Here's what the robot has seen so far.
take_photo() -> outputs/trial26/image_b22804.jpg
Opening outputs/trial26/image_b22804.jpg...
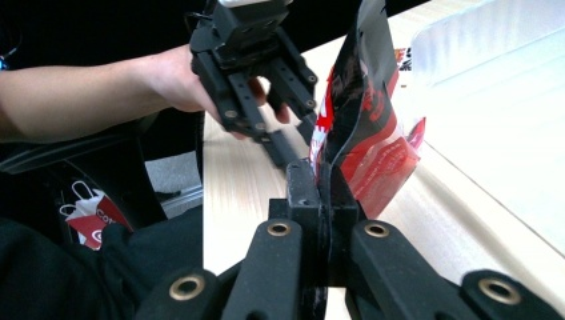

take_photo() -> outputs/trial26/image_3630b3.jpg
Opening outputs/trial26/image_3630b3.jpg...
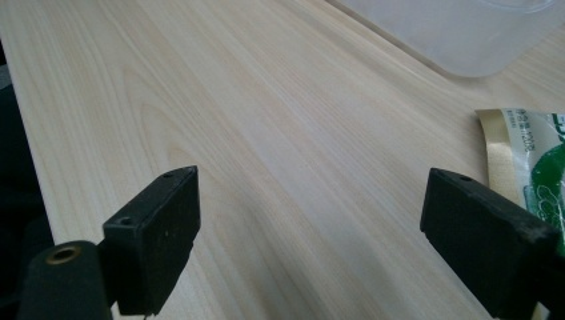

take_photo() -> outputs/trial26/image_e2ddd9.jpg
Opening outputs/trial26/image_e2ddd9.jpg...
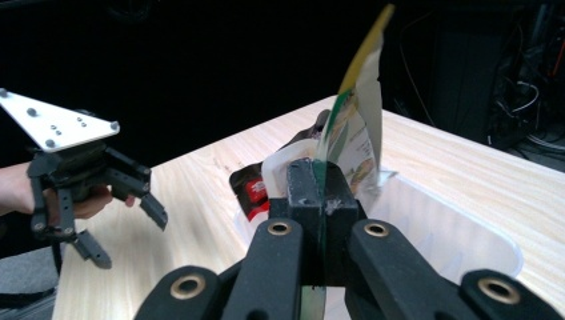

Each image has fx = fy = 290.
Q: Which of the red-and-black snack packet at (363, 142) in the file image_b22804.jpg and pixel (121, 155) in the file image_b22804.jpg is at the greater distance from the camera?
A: Farther: pixel (121, 155) in the file image_b22804.jpg
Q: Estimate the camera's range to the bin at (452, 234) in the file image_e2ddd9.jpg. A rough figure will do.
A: I'd say 24 centimetres.
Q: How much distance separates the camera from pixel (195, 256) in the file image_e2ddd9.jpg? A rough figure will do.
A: 36 centimetres, roughly.
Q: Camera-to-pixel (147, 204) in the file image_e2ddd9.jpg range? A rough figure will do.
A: I'd say 32 centimetres.
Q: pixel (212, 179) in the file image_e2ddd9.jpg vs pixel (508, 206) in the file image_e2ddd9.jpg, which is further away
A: I think pixel (212, 179) in the file image_e2ddd9.jpg.
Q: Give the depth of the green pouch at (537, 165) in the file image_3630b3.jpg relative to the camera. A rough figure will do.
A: Depth: 13 centimetres.
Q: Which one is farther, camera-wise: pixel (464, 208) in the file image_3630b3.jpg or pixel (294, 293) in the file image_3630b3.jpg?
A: Pixel (294, 293) in the file image_3630b3.jpg, it's more distant.
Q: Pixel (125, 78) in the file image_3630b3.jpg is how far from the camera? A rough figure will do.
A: About 20 centimetres.
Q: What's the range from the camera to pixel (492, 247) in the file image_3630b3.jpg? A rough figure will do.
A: I'd say 7 centimetres.
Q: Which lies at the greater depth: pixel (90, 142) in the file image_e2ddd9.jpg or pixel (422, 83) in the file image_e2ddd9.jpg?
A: Pixel (422, 83) in the file image_e2ddd9.jpg is further away.
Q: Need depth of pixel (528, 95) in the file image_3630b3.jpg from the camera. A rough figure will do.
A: 17 centimetres.
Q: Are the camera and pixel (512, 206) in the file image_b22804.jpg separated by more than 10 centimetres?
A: Yes.
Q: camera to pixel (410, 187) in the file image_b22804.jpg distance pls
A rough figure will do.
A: The camera is 24 centimetres from pixel (410, 187) in the file image_b22804.jpg.
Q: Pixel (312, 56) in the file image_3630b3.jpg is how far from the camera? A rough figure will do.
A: 20 centimetres or so.
